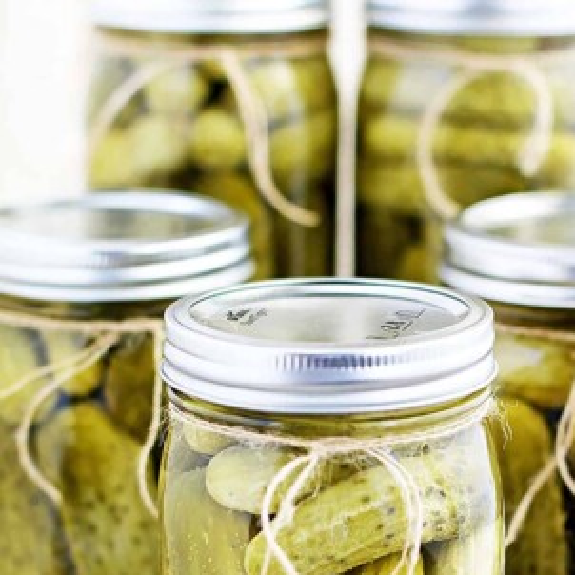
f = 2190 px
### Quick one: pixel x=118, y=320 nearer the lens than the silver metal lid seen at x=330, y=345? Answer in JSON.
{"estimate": false}

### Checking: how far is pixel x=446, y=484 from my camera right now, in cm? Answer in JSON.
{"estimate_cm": 59.9}

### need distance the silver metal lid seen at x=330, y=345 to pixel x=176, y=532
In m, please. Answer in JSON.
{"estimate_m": 0.074}

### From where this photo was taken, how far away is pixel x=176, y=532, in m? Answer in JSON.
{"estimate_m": 0.613}

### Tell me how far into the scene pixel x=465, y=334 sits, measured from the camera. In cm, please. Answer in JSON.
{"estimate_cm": 59.5}

